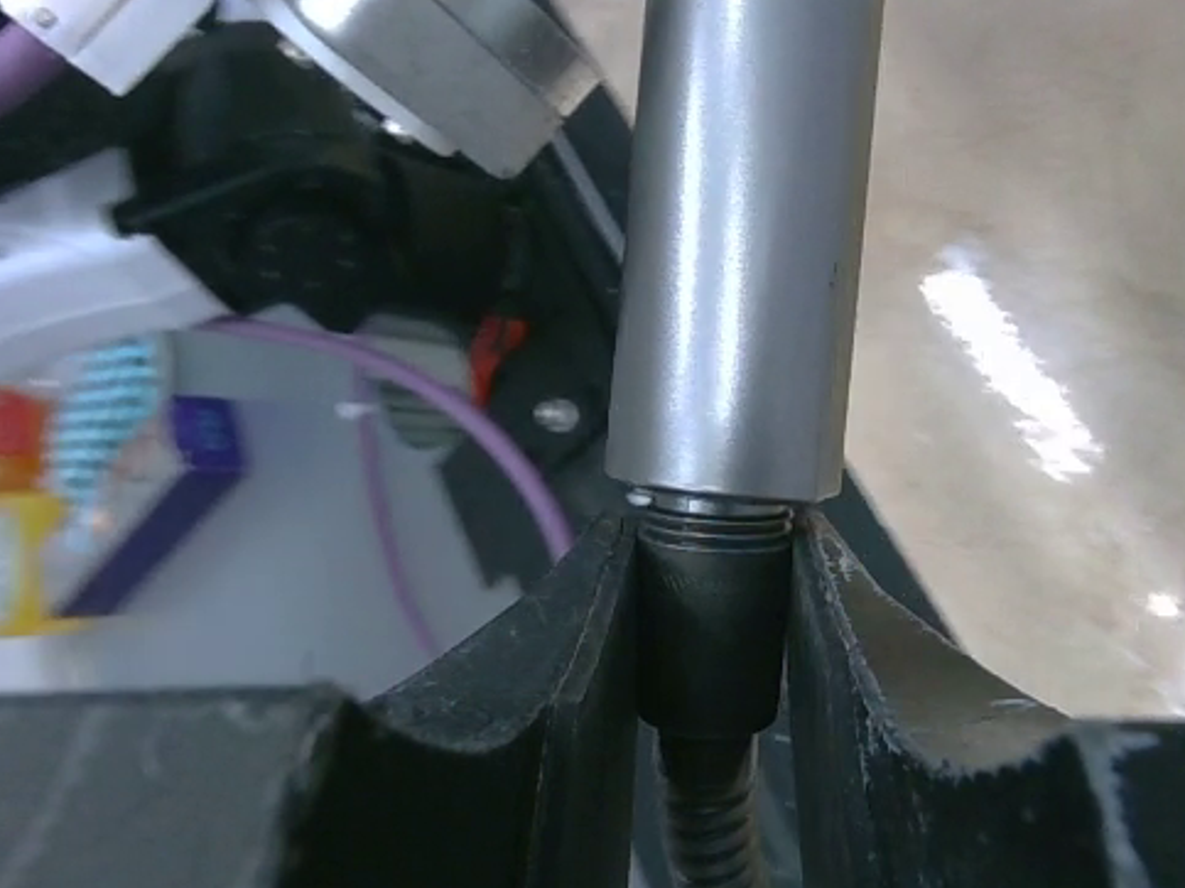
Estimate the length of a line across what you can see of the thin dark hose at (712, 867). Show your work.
Physical size: about 1.2 cm
Endpoints: (676, 877), (761, 856)
Size in the image = sqrt((761 - 676)^2 + (877 - 856)^2) = 88 px
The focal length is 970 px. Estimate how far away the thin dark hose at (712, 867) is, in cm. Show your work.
Depth = focal length * physical size / size in the image = 970 * 1.2 / 88 = 13.2 cm
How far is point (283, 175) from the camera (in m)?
0.284
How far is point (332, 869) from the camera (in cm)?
3.9
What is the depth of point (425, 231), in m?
0.348
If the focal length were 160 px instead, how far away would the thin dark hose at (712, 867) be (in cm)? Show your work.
Depth = focal length * physical size / size in the image = 160 * 1.2 / 88 = 2.2 cm
